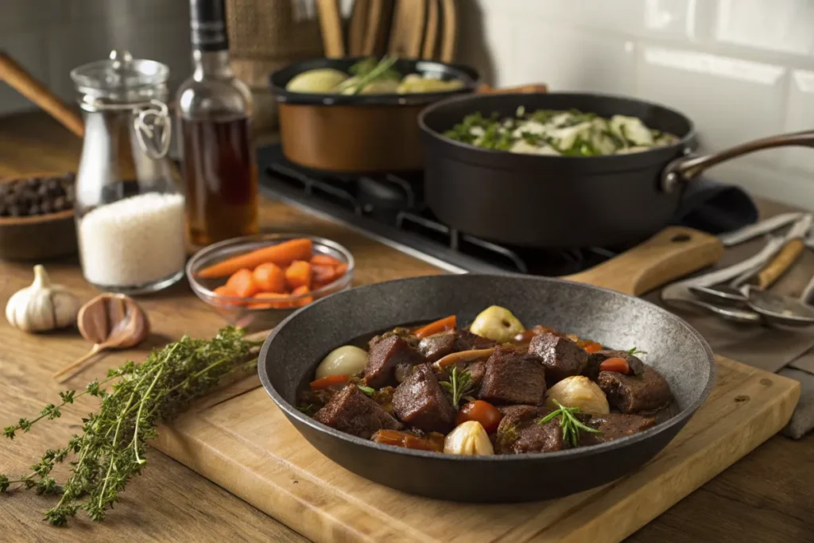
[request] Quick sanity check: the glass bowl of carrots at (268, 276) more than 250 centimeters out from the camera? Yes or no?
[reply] no
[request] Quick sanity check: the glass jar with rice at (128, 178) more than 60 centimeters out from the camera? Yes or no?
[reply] yes
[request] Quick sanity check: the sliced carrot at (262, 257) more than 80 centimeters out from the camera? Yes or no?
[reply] yes
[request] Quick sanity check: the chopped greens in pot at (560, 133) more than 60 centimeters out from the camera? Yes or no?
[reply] yes
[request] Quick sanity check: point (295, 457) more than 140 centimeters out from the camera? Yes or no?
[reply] no
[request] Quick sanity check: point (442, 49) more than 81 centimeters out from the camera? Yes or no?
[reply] yes
